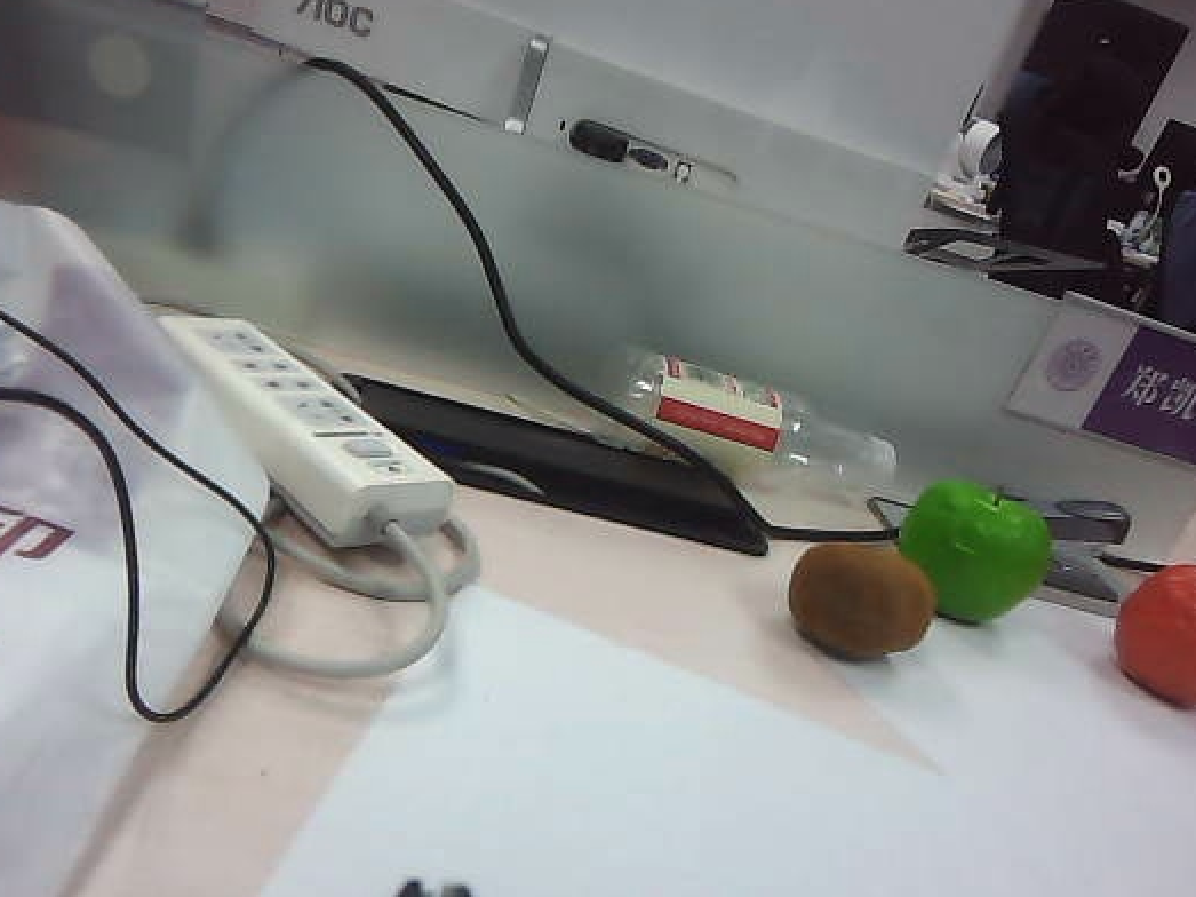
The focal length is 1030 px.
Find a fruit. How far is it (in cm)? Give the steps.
Location: (982, 545)
Edges: (921, 496), (1023, 598)
Size in the image = √((1023 - 921)² + (598 - 496)²) = 144 px
True size ≈ 7.7 cm
Depth = focal length × true size / size in the image = 1030 × 7.7 / 144 = 55.1 cm
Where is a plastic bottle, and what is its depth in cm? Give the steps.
Location: (758, 431)
Edges: (740, 478), (768, 386)
Size in the image = √((768 - 740)² + (478 - 386)²) = 96 px
True size ≈ 6.1 cm
Depth = focal length × true size / size in the image = 1030 × 6.1 / 96 = 65.4 cm
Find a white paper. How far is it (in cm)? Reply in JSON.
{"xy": [682, 859], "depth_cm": 36.0}
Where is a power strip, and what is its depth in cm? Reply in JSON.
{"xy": [351, 481], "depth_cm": 43.5}
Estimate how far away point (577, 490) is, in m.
0.591
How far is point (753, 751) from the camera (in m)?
0.428
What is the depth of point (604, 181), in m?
0.641
